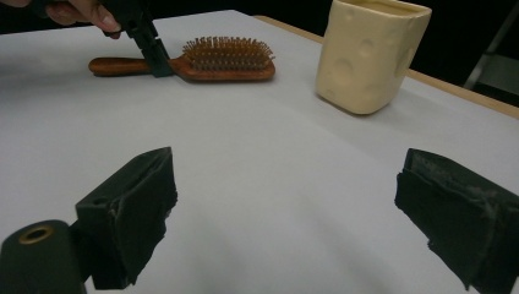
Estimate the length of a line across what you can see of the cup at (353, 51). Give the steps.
True span ~ 9.6 cm
Edge pixels: (323, 44), (409, 64)
Span in pixels = sqrt((409 - 323)**2 + (64 - 44)**2) = 88 px
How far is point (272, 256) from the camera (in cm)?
17.1
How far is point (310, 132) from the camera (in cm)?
28.0
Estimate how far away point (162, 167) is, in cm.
8.0
